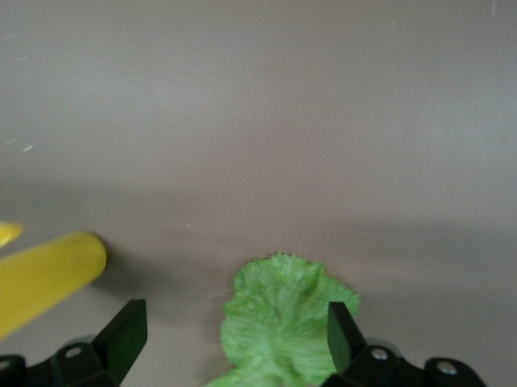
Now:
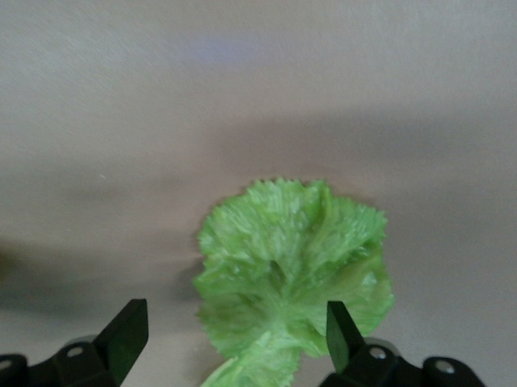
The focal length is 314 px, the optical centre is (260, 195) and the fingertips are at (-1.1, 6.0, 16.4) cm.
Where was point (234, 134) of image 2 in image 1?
[272, 220]
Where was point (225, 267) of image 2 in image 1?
[245, 302]
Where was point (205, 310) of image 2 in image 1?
[225, 328]
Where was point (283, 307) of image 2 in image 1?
[275, 343]
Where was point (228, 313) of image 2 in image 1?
[239, 334]
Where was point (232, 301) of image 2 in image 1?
[243, 327]
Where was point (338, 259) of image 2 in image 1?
[319, 319]
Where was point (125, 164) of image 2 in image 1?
[203, 221]
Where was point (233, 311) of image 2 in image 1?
[242, 335]
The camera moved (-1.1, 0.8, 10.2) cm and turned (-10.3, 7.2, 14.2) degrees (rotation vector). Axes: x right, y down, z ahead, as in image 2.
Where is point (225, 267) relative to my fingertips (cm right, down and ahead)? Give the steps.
Same point in image 1: (245, 302)
Lens distortion: small, but the parallax is too slight for a reliable depth
Depth ≈ 18.2 cm
Right of the camera = (x − centre x) × depth / focal length = (225 − 260) × 18.2 / 314 = -2.0 cm
Down from the camera = (y − centre y) × depth / focal length = (267 − 195) × 18.2 / 314 = 4.2 cm
From the fingertips = (right, down, depth) − fingertips = (-2.0, 4.2, 18.2) − (-1.1, 6.0, 16.4) = (-0.9, -1.8, 1.8) cm
Between the fingers? no
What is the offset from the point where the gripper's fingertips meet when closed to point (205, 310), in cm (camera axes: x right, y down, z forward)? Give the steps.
Same point in image 1: (225, 328)
Lens distortion: small
Without the rotation = (225, 328) rotated by (10.3, -7.2, -14.2) degrees = (214, 276)
Parallax in y = 276 − 310 = -34 px
Pixels from centre = 276 − 195 = 81 px
Depth = (focal length × move down − pixels from centre × move ahead) / parallax = (314 × 0.8 − 81 × 10.2) / (-34) = (251.2 − 826.2) / (-34) = -575 / (-34) = 16.9 cm
Right of the camera = (x − centre x) × depth / focal length = (205 − 260) × 16.9 / 314 = -3.0 cm
Down from the camera = (y − centre y) × depth / focal length = (310 − 195) × 16.9 / 314 = 6.2 cm
From the fingertips = (right, down, depth) − fingertips = (-3.0, 6.2, 16.9) − (-1.1, 6.0, 16.4) = (-1.9, 0.2, 0.5) cm
Between the fingers? maybe
